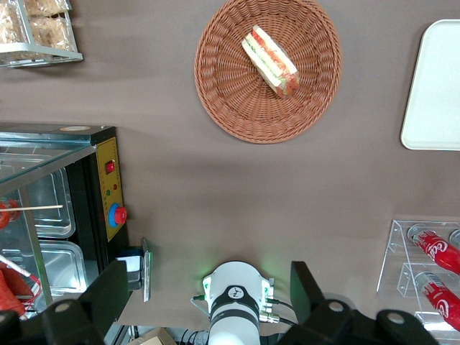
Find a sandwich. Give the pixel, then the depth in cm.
(x=271, y=60), 51 cm
